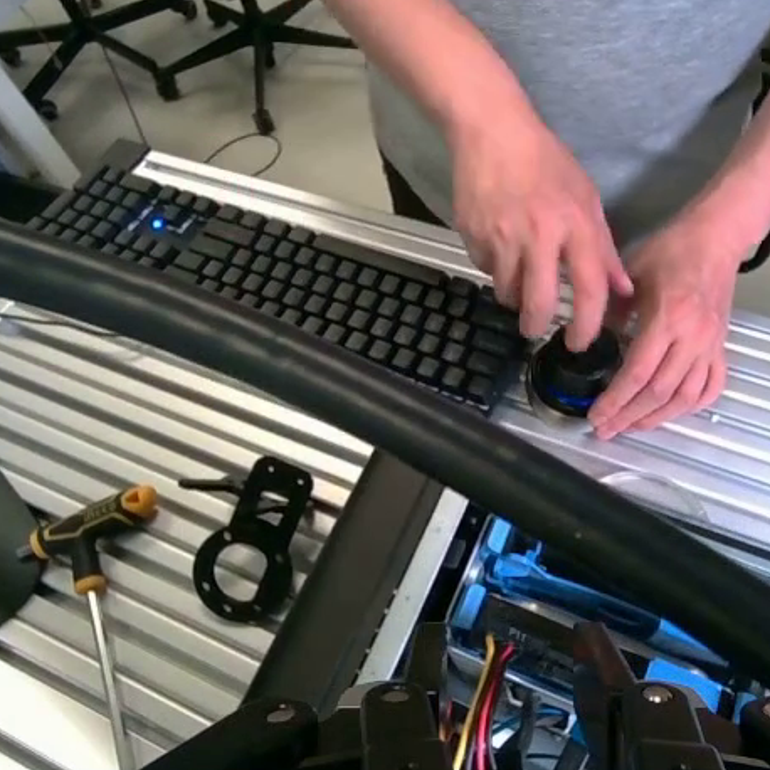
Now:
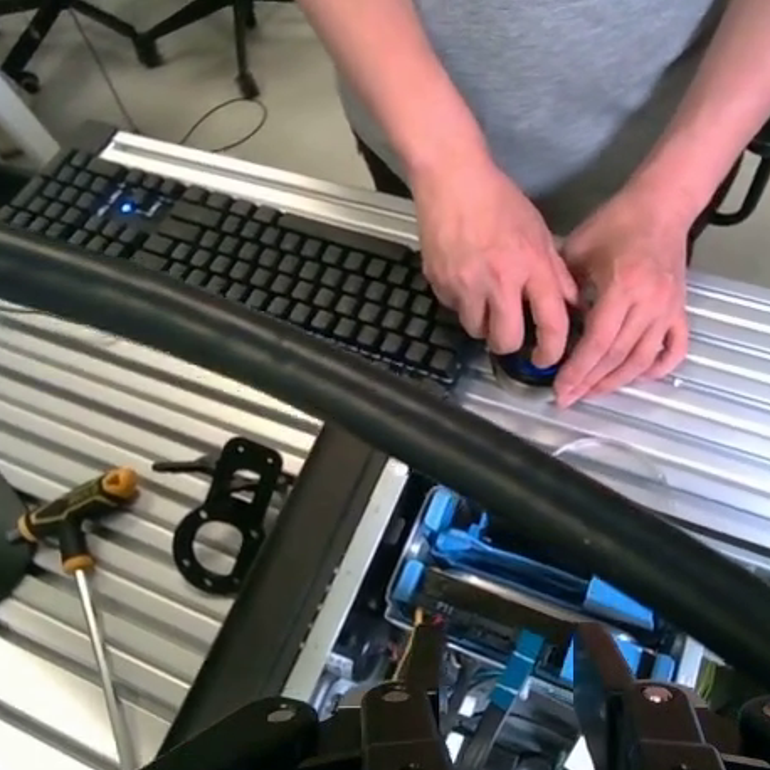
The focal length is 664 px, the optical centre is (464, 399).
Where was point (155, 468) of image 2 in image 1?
[178, 486]
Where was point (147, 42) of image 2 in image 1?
[166, 77]
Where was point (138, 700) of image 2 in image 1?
[146, 732]
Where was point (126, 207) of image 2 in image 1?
[158, 223]
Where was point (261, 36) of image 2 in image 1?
[279, 75]
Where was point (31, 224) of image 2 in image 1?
[60, 235]
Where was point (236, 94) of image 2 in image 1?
[252, 129]
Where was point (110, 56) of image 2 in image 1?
[131, 88]
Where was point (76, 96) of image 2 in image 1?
[93, 125]
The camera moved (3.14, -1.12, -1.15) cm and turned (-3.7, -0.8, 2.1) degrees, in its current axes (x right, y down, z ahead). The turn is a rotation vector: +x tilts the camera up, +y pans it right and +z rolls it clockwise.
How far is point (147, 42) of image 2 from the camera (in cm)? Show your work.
In image 1: (166, 77)
Lens distortion: small
Without the rotation = (166, 77) rotated by (3.7, 0.8, -2.1) degrees = (155, 36)
Parallax in x = 155 − 147 = 8 px, too small to triangulate
Estimated depth ≈ 201.9 cm
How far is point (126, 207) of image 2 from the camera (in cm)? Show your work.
In image 1: (158, 223)
Lens distortion: small
Without the rotation = (158, 223) rotated by (3.7, 0.8, -2.1) degrees = (156, 189)
Parallax in x = 156 − 126 = 30 px
Pixels from centre = 156 − 464 = -308 px
Depth = (focal length × move right − pixels from centre × move ahead) ÷ parallax = (664 × 3.14 − (-308) × (-1.15)) ÷ 30 = (2084.96 − 354.2) ÷ 30 = 1730.76 ÷ 30 = 57.7 cm
